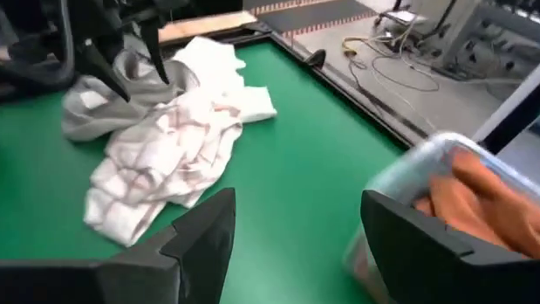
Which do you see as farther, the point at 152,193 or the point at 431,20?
the point at 431,20

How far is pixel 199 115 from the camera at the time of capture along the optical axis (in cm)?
41.1

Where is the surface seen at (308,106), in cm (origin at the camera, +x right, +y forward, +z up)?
(7.9, 58.7, 9.4)

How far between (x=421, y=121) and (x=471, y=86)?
85.5 centimetres

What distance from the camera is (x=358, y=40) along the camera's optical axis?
276.6 centimetres

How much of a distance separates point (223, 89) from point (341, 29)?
109.03 inches

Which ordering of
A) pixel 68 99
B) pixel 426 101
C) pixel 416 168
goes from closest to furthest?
pixel 416 168, pixel 68 99, pixel 426 101

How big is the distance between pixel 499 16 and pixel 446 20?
0.431m

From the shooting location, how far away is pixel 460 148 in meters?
0.326

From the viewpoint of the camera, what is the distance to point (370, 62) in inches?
98.37

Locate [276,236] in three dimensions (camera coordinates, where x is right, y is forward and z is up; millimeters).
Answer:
(9, 385, -113)

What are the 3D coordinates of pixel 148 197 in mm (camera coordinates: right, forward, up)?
(-154, 365, -58)

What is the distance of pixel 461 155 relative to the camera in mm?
318

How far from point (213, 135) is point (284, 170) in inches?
5.00

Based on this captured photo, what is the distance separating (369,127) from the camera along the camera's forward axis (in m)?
0.562

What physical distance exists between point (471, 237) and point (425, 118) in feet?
7.450

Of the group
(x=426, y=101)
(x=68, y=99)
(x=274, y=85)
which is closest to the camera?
(x=68, y=99)

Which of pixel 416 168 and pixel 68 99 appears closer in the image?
pixel 416 168

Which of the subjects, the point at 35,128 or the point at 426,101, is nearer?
the point at 35,128

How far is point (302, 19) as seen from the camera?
2.931m

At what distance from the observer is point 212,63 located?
519 millimetres

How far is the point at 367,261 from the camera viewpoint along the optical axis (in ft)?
1.089

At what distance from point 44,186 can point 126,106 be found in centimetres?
15.5
